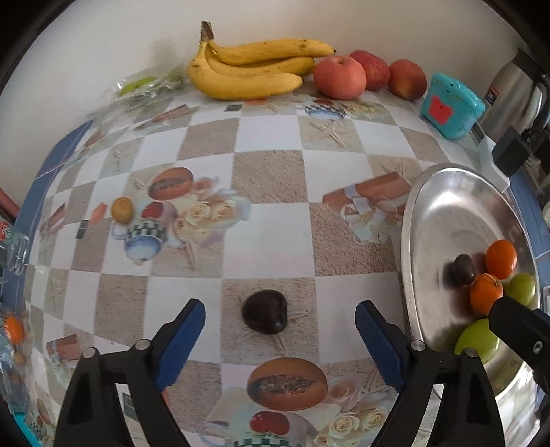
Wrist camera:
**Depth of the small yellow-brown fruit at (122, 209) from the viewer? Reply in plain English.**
Approximately 15.6 cm.

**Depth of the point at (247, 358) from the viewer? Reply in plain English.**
Approximately 12.6 cm.

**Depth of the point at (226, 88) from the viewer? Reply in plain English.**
Approximately 22.1 cm.

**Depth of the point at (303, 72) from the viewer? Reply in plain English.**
Approximately 24.1 cm.

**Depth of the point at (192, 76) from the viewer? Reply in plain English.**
Approximately 21.7 cm.

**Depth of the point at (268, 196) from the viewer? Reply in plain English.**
Approximately 17.5 cm.

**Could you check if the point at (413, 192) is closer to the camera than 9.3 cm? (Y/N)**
N

